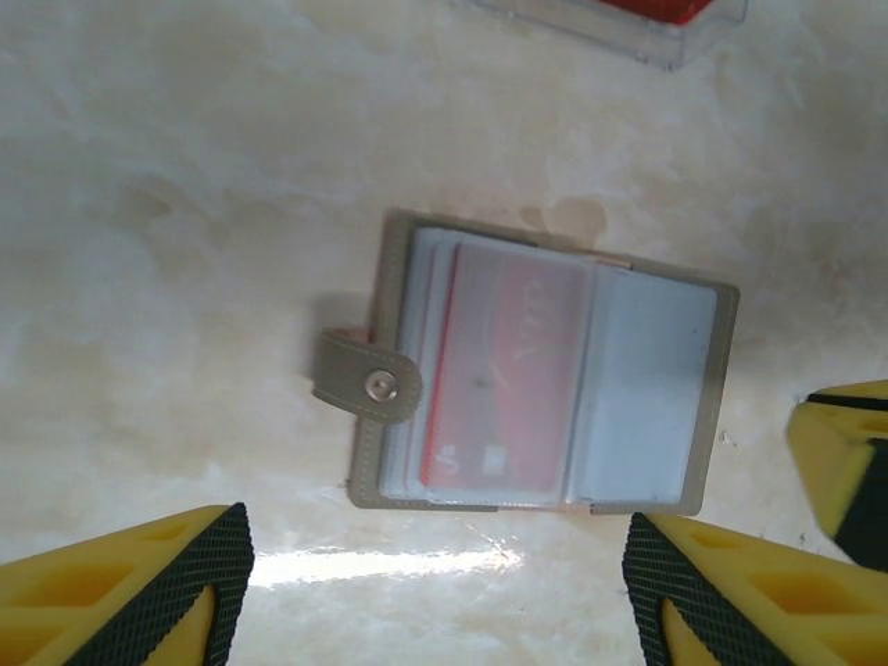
Is the red credit card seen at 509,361 within the 0.18 meters mark from the gripper's fingertips when measured in a straight line?
Answer:
yep
In what sideways direction, relative to this photo, does the card holder seen at 600,423 have to be moved to line up with the gripper?
Answer:
left
